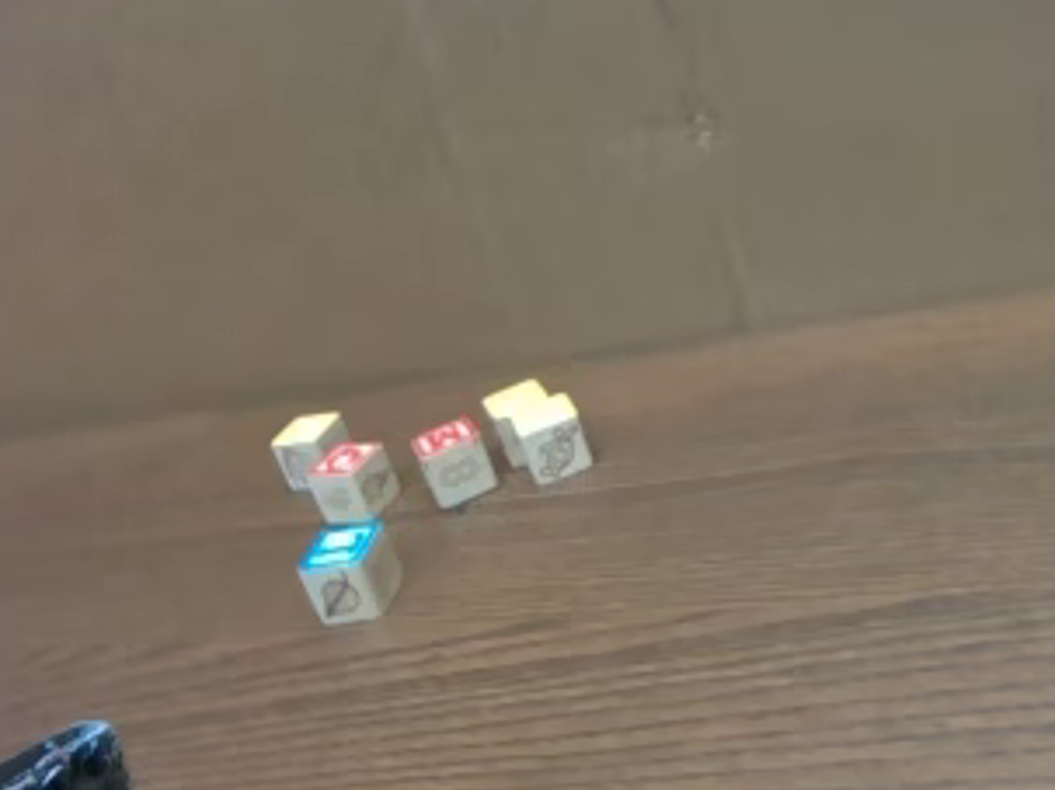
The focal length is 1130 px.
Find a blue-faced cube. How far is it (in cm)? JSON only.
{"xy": [353, 572], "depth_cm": 47.4}
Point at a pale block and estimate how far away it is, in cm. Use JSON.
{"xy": [447, 447], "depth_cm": 54.7}
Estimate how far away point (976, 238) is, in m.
0.60
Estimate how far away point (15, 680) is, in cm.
51.8
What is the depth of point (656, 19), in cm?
58.7
